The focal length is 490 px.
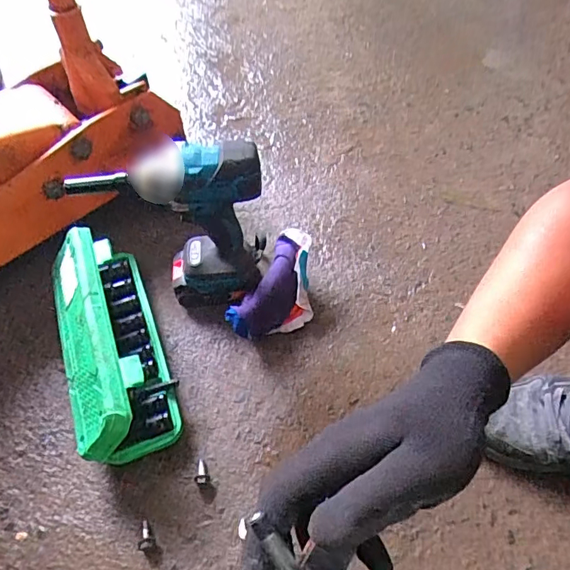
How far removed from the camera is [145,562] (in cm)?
50.1

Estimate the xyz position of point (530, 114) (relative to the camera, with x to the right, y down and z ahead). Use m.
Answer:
(0.439, -0.305, 0.870)

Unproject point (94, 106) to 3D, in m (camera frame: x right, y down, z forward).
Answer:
(-0.269, -0.252, 0.689)

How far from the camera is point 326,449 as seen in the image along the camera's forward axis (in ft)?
0.850

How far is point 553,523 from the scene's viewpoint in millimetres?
509

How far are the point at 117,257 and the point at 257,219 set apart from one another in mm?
216

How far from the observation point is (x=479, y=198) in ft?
2.514

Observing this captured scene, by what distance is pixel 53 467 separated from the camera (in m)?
0.561

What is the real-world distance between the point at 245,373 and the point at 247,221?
10.01 inches

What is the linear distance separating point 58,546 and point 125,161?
50.8 cm

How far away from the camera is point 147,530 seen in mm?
511

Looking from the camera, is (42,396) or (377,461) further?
(42,396)

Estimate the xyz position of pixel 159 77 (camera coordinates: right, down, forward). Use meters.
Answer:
(-0.267, -0.442, 1.037)

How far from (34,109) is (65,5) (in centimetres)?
15.5

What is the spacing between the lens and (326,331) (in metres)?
0.642

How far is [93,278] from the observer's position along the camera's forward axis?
57.6cm

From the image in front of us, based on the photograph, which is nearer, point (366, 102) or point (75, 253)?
point (75, 253)

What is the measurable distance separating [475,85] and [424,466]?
0.876 m

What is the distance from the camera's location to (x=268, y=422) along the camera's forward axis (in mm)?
578

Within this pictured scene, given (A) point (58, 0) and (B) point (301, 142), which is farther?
(B) point (301, 142)

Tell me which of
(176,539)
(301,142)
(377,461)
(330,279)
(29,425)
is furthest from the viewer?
(301,142)

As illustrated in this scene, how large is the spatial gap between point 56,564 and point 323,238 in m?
0.515

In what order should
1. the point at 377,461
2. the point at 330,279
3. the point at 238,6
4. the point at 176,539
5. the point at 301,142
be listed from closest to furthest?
the point at 377,461 < the point at 176,539 < the point at 330,279 < the point at 301,142 < the point at 238,6
